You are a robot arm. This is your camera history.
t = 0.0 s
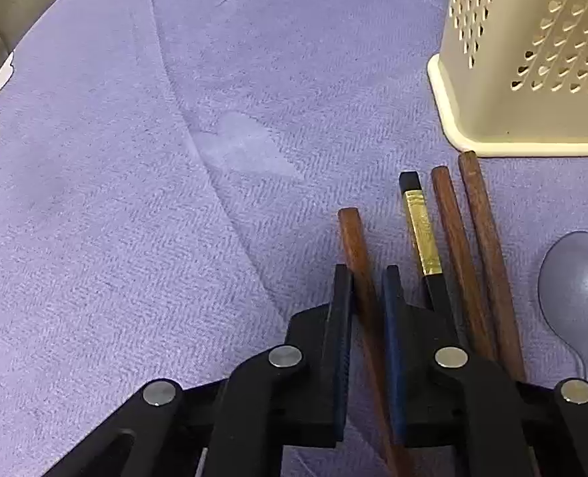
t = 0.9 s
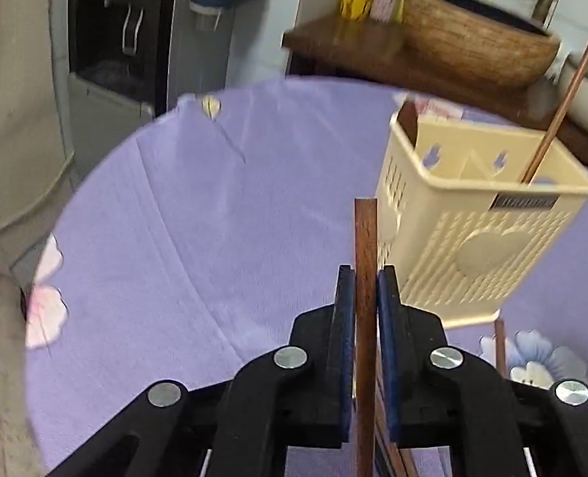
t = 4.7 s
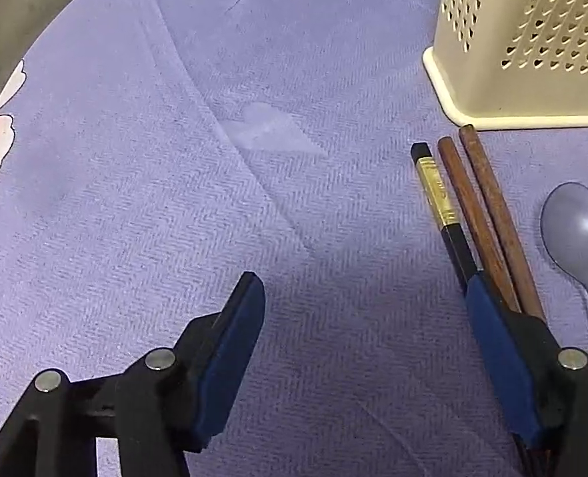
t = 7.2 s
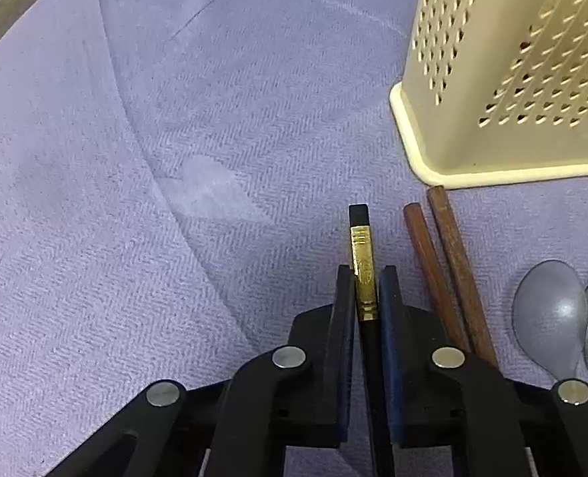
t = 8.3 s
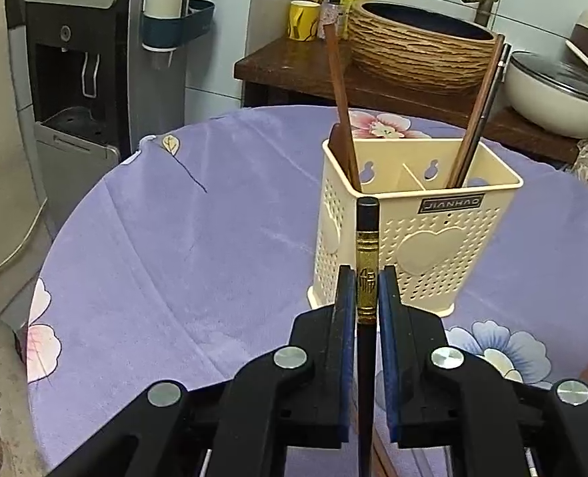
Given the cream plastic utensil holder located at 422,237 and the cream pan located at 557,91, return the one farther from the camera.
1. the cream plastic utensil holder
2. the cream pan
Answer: 2
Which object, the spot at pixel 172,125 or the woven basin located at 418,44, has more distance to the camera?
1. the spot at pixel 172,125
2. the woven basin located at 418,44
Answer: 1
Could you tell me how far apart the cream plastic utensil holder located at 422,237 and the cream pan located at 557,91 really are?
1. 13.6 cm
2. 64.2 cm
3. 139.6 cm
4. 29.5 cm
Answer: 2
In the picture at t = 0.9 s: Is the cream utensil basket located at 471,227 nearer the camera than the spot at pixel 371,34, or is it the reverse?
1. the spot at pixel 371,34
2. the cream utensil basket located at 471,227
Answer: 2
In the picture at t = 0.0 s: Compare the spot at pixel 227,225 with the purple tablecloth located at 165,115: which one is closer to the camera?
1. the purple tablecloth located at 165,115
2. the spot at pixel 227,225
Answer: 2
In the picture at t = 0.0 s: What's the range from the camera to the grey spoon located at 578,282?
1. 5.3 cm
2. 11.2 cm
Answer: 2
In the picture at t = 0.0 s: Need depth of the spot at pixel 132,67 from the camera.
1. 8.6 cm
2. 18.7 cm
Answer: 2
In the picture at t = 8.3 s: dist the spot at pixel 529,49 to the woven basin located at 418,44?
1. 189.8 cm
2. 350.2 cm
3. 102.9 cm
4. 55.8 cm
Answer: 4
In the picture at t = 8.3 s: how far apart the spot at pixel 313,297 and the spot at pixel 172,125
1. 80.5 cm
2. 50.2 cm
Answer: 1
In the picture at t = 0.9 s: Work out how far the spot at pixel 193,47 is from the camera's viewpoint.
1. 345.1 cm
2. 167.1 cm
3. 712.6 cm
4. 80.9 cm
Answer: 4
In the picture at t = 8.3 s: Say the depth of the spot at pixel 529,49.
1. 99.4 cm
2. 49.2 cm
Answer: 1
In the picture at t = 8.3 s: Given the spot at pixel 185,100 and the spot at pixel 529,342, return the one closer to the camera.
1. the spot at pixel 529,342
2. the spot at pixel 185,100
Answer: 1
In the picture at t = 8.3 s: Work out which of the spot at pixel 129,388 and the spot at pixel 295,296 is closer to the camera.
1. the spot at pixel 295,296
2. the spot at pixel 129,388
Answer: 2
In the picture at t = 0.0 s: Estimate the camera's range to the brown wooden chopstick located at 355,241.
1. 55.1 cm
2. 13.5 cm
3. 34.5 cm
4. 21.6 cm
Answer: 2
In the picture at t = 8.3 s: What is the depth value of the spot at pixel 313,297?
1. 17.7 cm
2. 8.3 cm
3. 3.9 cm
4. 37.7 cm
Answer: 4
